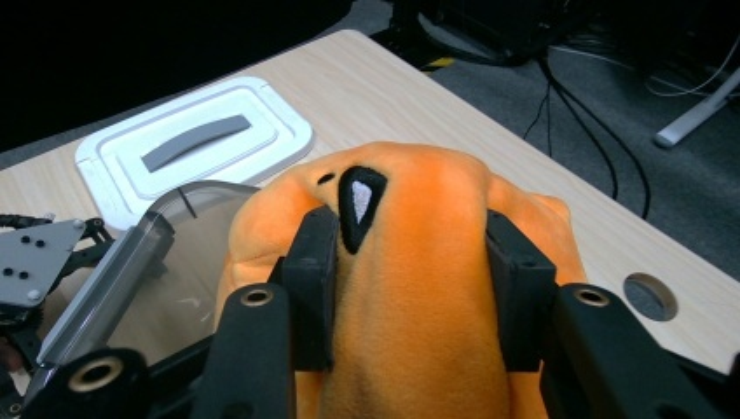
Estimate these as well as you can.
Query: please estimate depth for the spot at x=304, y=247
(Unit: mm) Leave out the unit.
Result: 79
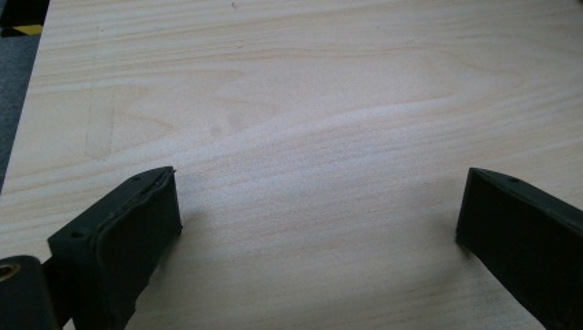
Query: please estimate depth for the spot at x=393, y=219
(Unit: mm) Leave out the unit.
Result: 100
